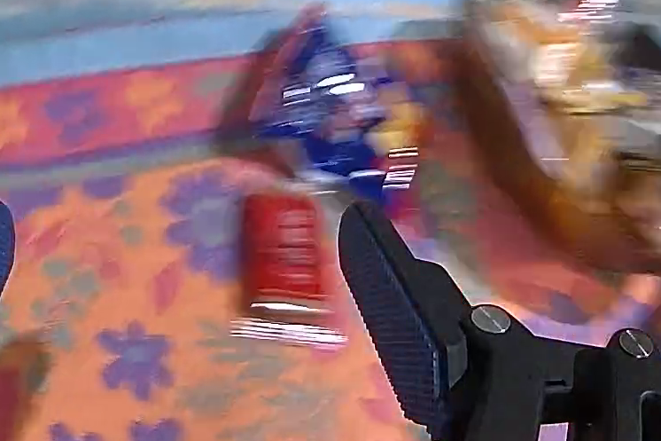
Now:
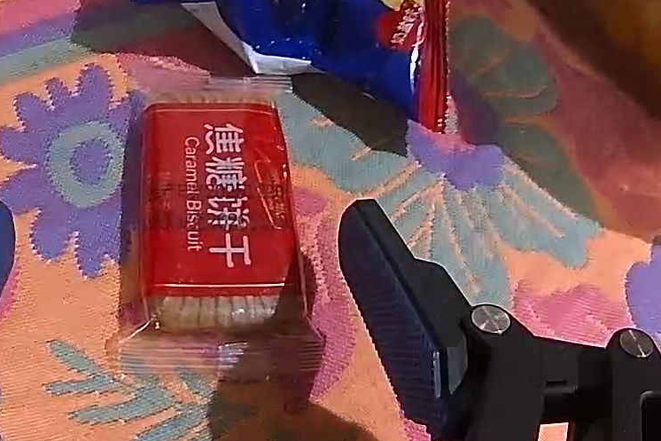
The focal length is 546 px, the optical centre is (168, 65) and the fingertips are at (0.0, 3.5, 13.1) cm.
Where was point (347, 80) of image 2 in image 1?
[360, 192]
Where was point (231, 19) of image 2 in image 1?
[304, 150]
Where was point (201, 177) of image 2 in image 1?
[283, 236]
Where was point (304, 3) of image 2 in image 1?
[344, 146]
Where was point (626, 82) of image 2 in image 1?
[528, 214]
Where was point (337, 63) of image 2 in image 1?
[355, 183]
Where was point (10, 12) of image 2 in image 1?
[167, 123]
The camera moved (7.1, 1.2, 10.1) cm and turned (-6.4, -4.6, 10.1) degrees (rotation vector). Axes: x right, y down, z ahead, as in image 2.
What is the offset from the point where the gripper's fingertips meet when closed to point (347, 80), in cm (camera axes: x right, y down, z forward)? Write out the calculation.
In image 1: (360, 192)
Lens distortion: too large to triangulate
Depth ≈ 15.3 cm
Right of the camera ≈ 5.2 cm
Down from the camera ≈ 0.4 cm
Offset = (right, down, depth) - fingertips = (5.2, 0.4, 15.3) - (0.0, 3.5, 13.1) = (5.2, -3.1, 2.2) cm
Between the fingers? no
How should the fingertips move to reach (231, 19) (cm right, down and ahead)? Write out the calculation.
In image 1: (304, 150)
Lens distortion: small
With the camera's turn undone = (304, 150) rotated by (6.4, 4.6, -10.1) degrees = (358, 61)
Shift in x = 358 - 231 = 127 px
Pixels from centre = 358 - 168 = 190 px
Depth = (focal length · move right - pixels from centre · move ahead) / shift = (546 · 7.1 - 190 · 10.1) / 127 = (3876.6 - 1919) / 127 = 1957.6 / 127 = 15.4 cm
Right of the camera = (x - centre x) · depth / focal length = (231 - 168) · 15.4 / 546 = 1.8 cm
Down from the camera = (y - centre y) · depth / focal length = (19 - 65) · 15.4 / 546 = -1.3 cm
Offset = (right, down, depth) - fingertips = (1.8, -1.3, 15.4) - (0.0, 3.5, 13.1) = (1.8, -4.8, 2.3) cm
Between the fingers? no
